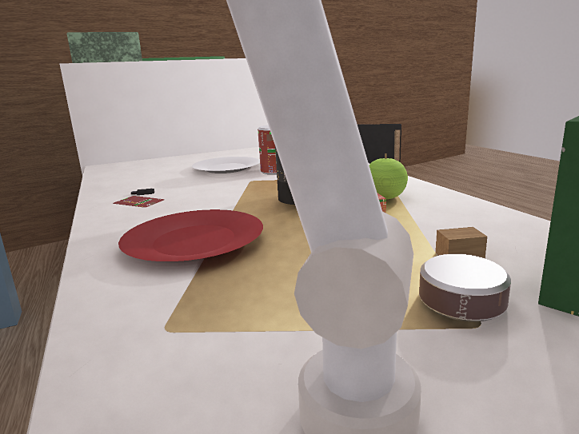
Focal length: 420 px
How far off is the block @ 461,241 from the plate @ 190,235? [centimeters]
~38 centimetres
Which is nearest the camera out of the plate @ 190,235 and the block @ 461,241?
the block
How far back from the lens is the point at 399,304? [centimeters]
~22 centimetres
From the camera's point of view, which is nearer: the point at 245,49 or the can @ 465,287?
the point at 245,49
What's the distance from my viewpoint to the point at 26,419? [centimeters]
~154 centimetres
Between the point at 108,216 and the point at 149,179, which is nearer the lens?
the point at 108,216
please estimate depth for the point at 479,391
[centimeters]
~31 centimetres
